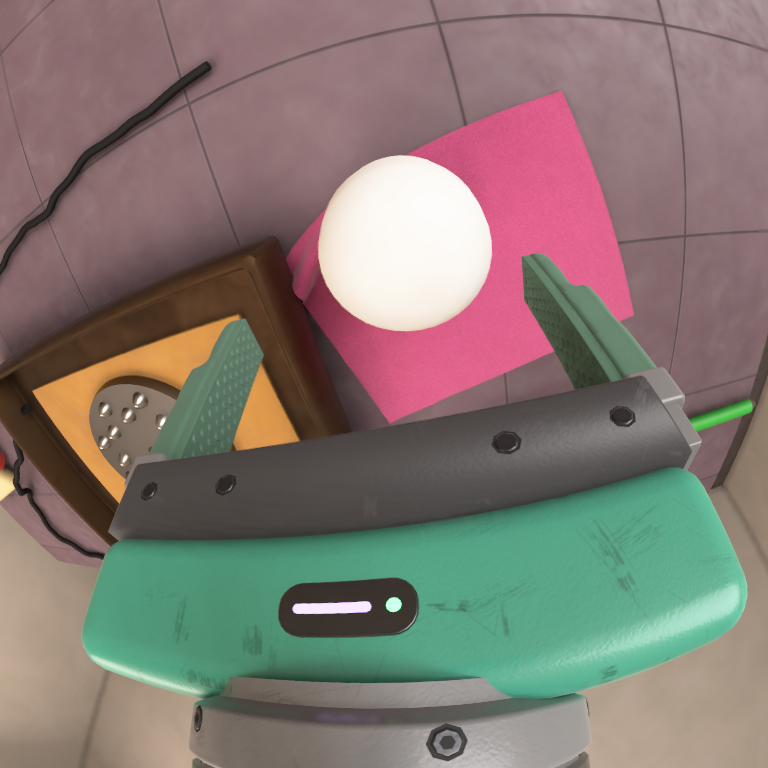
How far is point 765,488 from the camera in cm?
125.3

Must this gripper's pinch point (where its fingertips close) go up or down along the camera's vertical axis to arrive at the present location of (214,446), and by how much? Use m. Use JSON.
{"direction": "down", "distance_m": 0.050}

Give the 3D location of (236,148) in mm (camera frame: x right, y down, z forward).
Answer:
(-127, -202, 276)

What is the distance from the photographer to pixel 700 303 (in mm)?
339

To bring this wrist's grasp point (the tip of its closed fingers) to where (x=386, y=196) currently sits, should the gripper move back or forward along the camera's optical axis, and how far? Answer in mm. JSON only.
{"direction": "forward", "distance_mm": 22}

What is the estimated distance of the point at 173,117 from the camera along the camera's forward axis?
0.25m

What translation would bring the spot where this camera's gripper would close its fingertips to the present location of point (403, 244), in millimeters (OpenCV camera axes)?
(10, -36, 29)

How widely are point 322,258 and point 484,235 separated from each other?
0.09m

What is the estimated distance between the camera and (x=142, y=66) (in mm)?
220

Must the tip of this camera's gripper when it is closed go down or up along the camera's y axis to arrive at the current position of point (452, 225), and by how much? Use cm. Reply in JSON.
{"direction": "up", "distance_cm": 4.6}

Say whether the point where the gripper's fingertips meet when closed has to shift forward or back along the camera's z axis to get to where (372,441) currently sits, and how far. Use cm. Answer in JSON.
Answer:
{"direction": "back", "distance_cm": 8.3}

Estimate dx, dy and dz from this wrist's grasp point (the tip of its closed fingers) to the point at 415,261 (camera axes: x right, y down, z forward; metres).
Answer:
(0.016, -0.029, 0.033)

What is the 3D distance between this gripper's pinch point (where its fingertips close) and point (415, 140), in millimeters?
211

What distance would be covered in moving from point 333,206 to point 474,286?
0.09 m

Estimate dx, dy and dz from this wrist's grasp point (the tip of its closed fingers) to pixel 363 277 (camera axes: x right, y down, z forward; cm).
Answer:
(-1.0, -2.3, 4.0)

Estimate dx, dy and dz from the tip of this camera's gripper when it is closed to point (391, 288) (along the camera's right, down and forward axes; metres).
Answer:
(0.004, -0.017, 0.043)

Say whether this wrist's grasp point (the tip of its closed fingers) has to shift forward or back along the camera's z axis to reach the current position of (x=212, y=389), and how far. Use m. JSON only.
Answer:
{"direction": "back", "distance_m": 0.030}

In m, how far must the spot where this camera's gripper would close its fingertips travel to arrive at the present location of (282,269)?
0.20

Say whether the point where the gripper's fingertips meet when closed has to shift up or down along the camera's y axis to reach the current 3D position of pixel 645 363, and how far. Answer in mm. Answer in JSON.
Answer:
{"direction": "down", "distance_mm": 26}

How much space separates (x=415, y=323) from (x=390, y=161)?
3.69 inches
